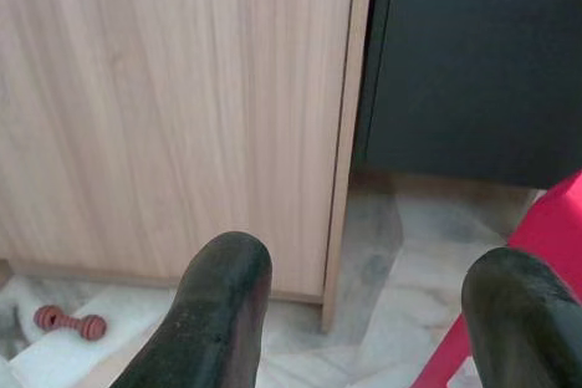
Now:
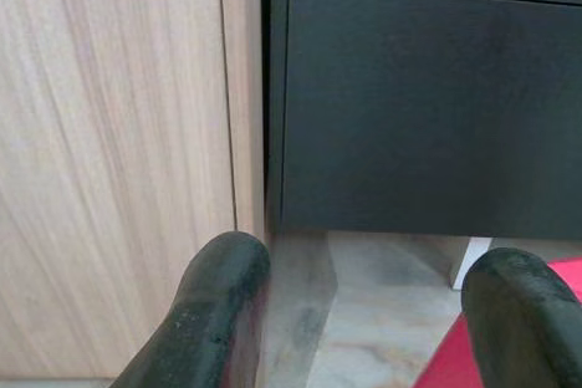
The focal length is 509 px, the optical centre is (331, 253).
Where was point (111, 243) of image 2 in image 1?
[233, 149]
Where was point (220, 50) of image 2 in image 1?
out of view
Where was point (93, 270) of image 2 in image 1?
[214, 174]
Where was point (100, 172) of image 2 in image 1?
[236, 82]
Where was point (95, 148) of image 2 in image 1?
[236, 60]
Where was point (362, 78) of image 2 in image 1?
[452, 29]
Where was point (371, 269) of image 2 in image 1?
[436, 227]
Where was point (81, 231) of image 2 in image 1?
[211, 136]
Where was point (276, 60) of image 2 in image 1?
[379, 8]
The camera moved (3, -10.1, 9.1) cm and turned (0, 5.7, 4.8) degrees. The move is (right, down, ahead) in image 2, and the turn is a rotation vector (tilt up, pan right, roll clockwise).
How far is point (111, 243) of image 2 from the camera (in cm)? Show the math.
Same point in image 1: (233, 149)
Lens distortion: small
Without the rotation = (233, 149) rotated by (0, -5.7, -4.8) degrees = (171, 157)
Shift in y = 157 - 243 = -86 px
Pixels from centre = 157 - 253 = -96 px
Depth = (focal length × move down - pixels from centre × move ahead) / shift = (509 × (-10.1) - (-96) × 9.1) / (-86) = (-5140.9 - (-873.6)) / (-86) = -4267.3 / (-86) = 49.6 cm
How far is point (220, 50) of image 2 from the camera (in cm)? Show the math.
Same point in image 1: out of view, so can't triangulate
Estimated depth ≈ 36.6 cm
